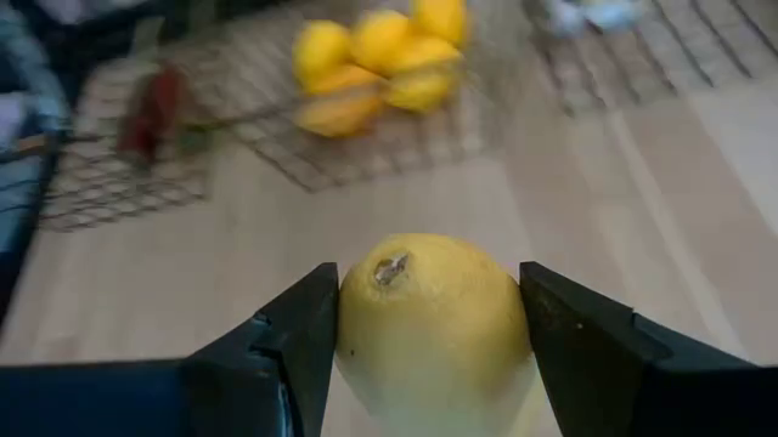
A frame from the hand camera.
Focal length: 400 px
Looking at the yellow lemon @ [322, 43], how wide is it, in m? 0.058 m
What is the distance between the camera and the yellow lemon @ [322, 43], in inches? 14.2 in
